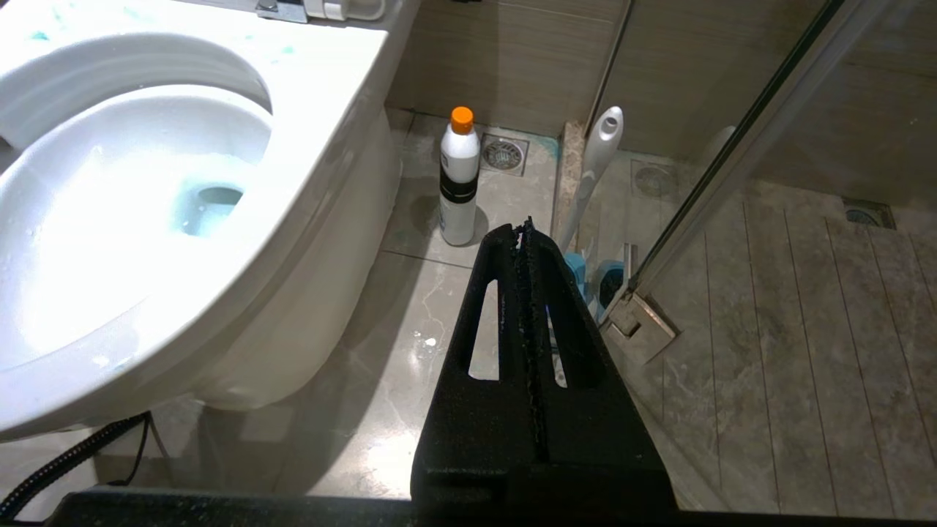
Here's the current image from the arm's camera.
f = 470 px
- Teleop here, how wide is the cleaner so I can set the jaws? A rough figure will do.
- 6 centimetres.
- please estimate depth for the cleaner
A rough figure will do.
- 66 centimetres.
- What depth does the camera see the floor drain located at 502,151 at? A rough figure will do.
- 95 centimetres.
